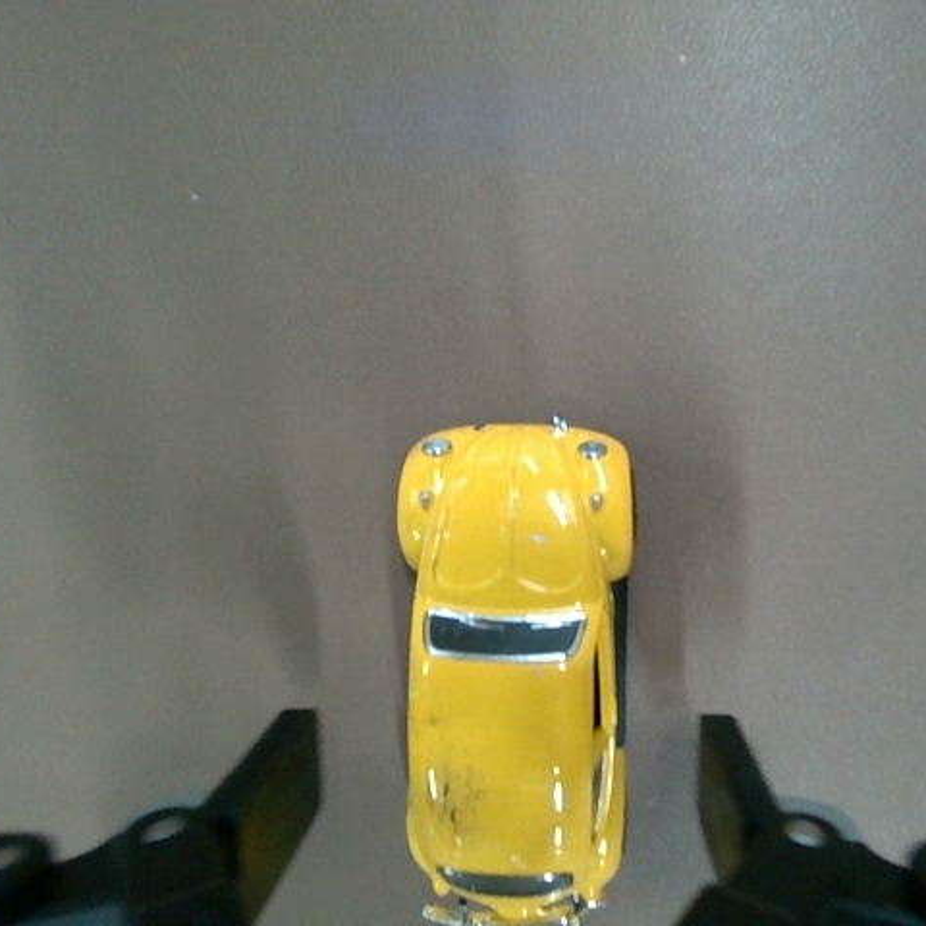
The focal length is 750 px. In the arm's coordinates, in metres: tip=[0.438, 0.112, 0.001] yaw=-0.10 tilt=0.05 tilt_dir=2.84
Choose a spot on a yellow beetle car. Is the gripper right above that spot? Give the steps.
Yellow beetle car: at (516, 674)
Where the gripper would land: (515, 737)
Error right in the picture: about 0.003 m
Error up in the picture: about 0.026 m
Picture right, in the arm's axes = (cos(yaw), sin(yaw)) = (cos(-0.10), sin(-0.10)) = (0.995, -0.100)
Picture up, in the arm's axes = (-sin(yaw), cos(yaw)) = (0.100, 0.995)
Move = error right * picture right + error up * picture up = 0.003 * (0.995, -0.100) + 0.026 * (0.100, 0.995) = (0.006, 0.026) m
Target = tip + move = (0.438, 0.112) + (0.006, 0.026) = (0.444, 0.138) m
Distance to move = sqrt(0.006^2 + 0.026^2) = 0.027 m
Lined up (within 0.02 m)? 0.027 >= 0.02, so no
